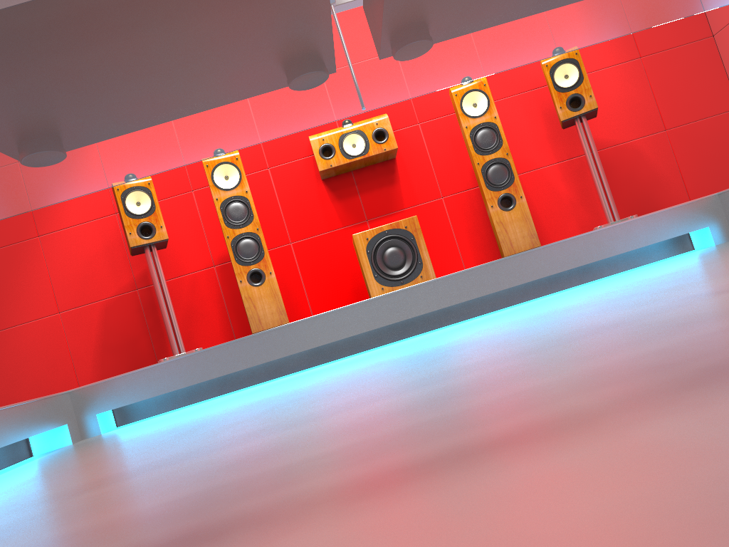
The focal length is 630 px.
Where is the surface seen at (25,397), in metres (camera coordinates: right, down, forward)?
(-2.09, 0.76, 3.88)

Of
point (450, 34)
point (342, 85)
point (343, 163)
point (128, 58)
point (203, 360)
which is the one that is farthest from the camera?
point (343, 163)

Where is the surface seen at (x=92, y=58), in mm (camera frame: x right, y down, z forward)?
(-256, -202, 593)

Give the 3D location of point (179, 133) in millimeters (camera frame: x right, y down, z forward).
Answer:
(-247, -187, 844)

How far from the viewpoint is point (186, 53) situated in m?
0.64

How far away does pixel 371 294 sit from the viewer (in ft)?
10.9

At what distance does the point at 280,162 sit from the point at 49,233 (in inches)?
59.6

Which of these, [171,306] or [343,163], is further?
[343,163]

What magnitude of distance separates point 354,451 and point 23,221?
3.81 metres

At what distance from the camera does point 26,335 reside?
3.91 metres

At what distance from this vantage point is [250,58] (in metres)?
0.69

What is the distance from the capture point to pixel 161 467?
1271 mm

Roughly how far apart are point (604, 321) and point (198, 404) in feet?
7.22

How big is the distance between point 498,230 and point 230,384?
5.47 feet

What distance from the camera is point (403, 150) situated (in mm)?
4015

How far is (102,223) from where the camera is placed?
3.97 m

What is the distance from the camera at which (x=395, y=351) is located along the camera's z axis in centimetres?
259

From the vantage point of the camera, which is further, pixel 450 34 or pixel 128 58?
pixel 450 34

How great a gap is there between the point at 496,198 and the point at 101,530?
2.94 m

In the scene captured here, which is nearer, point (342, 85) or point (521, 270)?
point (342, 85)

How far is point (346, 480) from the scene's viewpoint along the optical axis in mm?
708

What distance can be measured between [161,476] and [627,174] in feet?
12.0

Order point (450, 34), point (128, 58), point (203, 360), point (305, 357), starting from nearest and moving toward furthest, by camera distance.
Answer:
point (128, 58)
point (450, 34)
point (203, 360)
point (305, 357)
